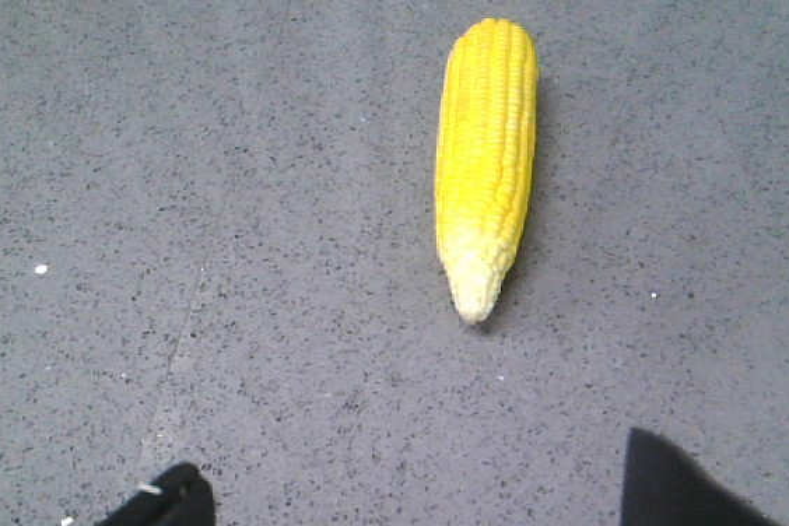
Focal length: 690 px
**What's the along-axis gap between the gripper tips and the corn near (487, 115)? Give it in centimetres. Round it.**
Estimated 25 cm.

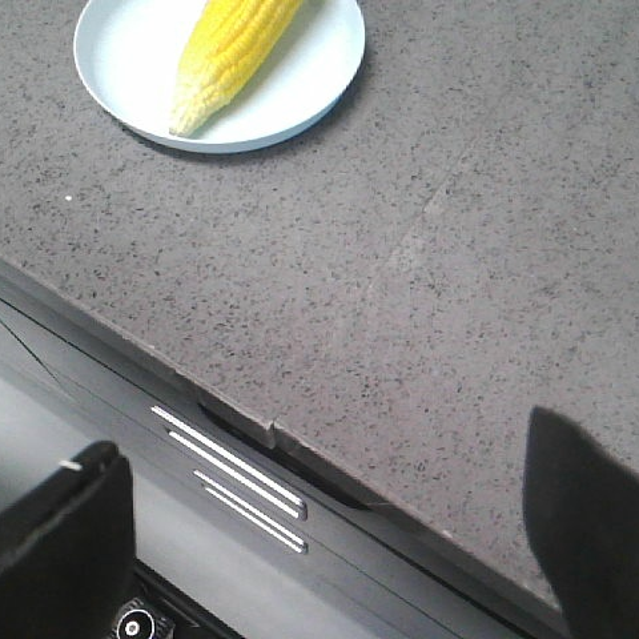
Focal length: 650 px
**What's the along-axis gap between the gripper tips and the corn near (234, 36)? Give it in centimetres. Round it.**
Estimated 32 cm.

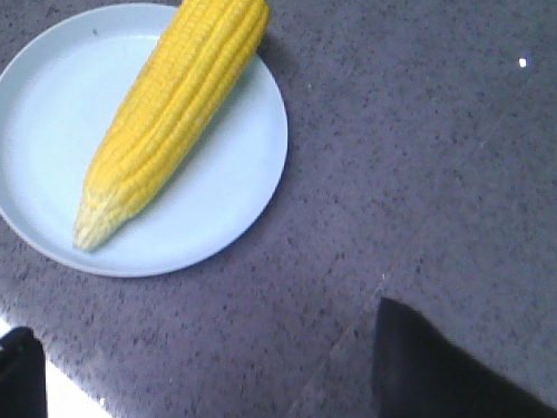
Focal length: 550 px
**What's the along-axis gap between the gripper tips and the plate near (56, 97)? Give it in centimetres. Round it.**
Estimated 26 cm.

